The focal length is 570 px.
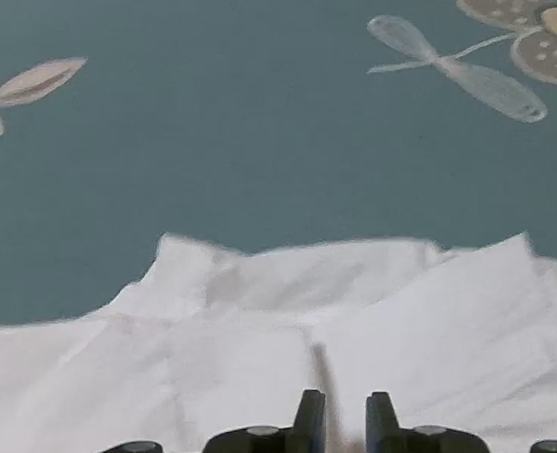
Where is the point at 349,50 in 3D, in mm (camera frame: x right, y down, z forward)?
(42, -109, 334)

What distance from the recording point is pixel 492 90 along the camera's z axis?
31.1 cm

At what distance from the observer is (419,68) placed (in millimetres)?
323

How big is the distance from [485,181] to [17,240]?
0.791 feet

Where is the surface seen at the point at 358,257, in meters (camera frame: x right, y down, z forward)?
(0.034, 0.013, 0.236)

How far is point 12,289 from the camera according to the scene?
0.251 meters

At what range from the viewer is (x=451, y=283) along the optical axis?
0.223 meters

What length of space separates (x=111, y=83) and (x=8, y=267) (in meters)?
0.130

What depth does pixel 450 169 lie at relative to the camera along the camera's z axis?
0.278 metres

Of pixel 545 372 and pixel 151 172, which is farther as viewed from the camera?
pixel 151 172

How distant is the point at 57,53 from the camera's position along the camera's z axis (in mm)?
350

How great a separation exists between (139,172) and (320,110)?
0.337ft

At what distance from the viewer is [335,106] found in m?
0.307

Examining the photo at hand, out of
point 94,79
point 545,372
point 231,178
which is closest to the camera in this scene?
point 545,372

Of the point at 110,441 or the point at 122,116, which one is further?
the point at 122,116

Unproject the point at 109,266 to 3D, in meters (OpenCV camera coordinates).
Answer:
(-0.079, 0.018, 0.255)

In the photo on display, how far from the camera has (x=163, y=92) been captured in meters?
0.319

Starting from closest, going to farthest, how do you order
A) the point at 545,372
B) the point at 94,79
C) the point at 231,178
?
the point at 545,372
the point at 231,178
the point at 94,79

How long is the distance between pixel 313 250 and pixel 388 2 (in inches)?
8.53

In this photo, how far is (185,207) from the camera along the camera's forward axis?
0.273m

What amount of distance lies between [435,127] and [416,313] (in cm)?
12.1

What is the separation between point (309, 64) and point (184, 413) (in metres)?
0.214

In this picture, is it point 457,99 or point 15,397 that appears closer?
point 15,397
